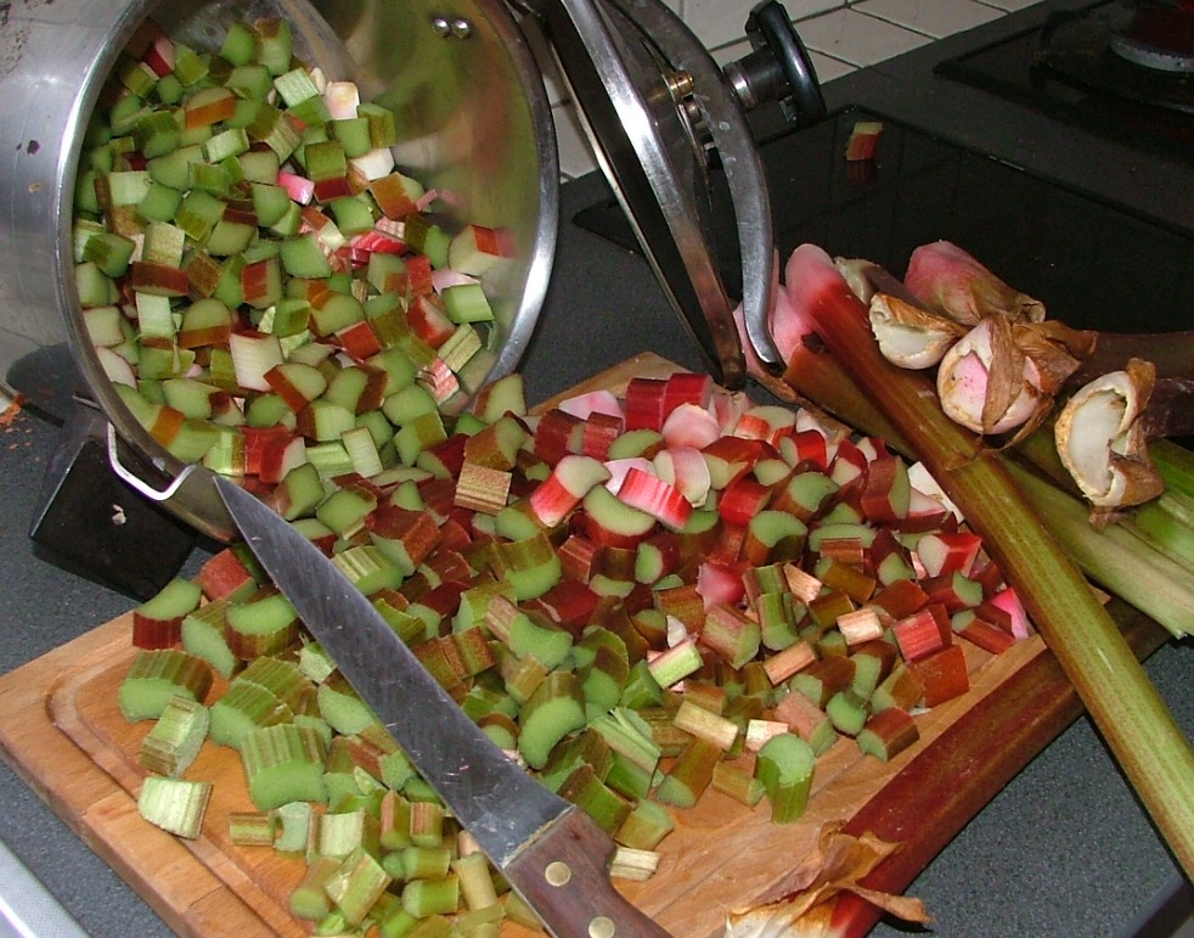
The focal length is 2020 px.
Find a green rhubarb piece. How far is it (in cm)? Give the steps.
Pixel: (786, 775)
Opposite edges: (784, 733), (788, 823)
Size in pixels = sqrt((788 - 784)**2 + (823 - 733)**2) = 90 px
True size ~ 2.8 cm
Distance = focal length * true size / size in pixels = 2020 * 2.8 / 90 = 62.8 cm
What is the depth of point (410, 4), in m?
0.76
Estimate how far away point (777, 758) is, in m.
0.63
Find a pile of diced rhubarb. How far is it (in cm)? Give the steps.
Pixel: (596, 616)
Opposite edges: (122, 689), (991, 567)
Size in pixels = sqrt((991 - 122)**2 + (689 - 567)**2) = 878 px
True size ~ 29.7 cm
Distance = focal length * true size / size in pixels = 2020 * 29.7 / 878 = 68.3 cm
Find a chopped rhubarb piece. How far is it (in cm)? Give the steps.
Pixel: (565, 488)
Opposite edges: (535, 516), (596, 460)
Size in pixels = sqrt((596 - 535)**2 + (516 - 460)**2) = 83 px
True size ~ 2.9 cm
Distance = focal length * true size / size in pixels = 2020 * 2.9 / 83 = 70.6 cm
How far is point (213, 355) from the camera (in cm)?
75.5
